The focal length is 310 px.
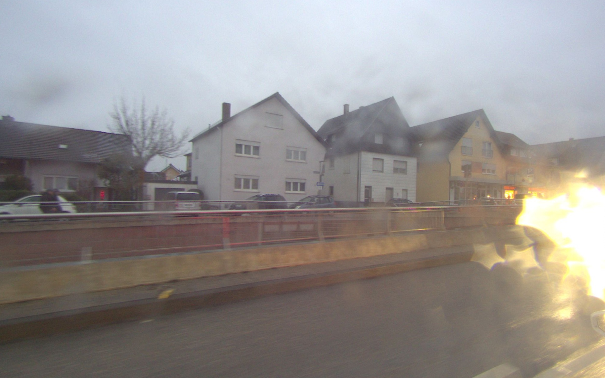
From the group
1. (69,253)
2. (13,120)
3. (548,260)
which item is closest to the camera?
(548,260)

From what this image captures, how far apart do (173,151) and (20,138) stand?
22307 millimetres

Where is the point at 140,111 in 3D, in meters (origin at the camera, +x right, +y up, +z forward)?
(-7.90, 3.64, 15.31)

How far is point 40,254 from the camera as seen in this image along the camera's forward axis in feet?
34.5

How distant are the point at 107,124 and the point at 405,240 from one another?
12.7 metres

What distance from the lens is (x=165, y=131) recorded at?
43.1 ft

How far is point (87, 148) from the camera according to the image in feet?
96.1

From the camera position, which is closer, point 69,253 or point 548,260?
point 548,260

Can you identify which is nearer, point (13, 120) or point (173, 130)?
point (173, 130)

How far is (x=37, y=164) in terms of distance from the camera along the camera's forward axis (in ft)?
87.4

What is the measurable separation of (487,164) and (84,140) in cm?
4791

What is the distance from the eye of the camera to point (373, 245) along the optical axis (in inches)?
274

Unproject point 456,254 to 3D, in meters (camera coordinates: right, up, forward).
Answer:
(3.62, -1.47, 7.29)

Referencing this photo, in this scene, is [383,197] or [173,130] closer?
[173,130]

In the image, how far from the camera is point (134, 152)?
13706 millimetres

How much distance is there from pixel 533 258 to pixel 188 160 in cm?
3455

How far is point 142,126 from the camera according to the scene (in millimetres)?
14526

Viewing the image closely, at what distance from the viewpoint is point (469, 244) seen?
27.3ft

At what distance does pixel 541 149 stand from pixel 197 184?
107ft

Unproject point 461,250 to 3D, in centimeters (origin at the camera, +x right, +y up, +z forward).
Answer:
(383, -143, 748)

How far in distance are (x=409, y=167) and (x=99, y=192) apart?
3356cm

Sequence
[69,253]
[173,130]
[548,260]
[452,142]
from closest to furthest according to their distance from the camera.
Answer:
[548,260] → [69,253] → [173,130] → [452,142]

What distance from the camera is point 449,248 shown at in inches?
302
